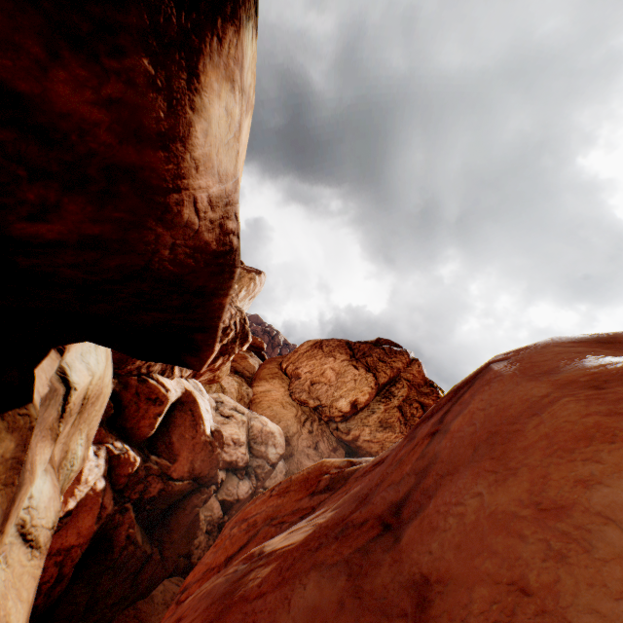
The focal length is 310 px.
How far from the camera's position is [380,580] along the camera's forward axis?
2.42 metres

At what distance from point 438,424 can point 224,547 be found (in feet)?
22.6

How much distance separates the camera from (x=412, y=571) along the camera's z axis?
2238mm

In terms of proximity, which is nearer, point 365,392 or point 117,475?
point 117,475

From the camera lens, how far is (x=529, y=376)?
3420 mm

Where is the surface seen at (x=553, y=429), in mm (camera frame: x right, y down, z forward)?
(1784, 872, 2297)

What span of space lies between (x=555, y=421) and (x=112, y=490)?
1850 cm

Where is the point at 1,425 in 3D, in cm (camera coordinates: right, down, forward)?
(-257, 95, 258)

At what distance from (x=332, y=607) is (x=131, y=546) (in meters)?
19.2

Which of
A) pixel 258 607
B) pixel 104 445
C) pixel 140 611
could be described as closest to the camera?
pixel 258 607

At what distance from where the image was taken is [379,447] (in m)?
34.7

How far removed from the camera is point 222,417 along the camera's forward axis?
30.5 metres

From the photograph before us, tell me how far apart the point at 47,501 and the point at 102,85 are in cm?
437

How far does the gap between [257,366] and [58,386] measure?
153 ft

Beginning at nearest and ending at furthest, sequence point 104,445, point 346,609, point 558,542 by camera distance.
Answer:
point 558,542
point 346,609
point 104,445

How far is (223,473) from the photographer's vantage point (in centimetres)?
2841

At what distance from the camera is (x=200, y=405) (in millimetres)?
19766

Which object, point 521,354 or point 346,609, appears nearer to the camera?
point 346,609

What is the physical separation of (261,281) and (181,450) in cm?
2977

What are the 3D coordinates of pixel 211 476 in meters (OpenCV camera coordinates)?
(-6.15, 10.17, 19.20)

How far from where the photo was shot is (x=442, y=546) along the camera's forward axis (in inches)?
85.5

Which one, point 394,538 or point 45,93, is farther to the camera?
point 394,538

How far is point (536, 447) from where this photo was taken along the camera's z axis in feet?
7.41
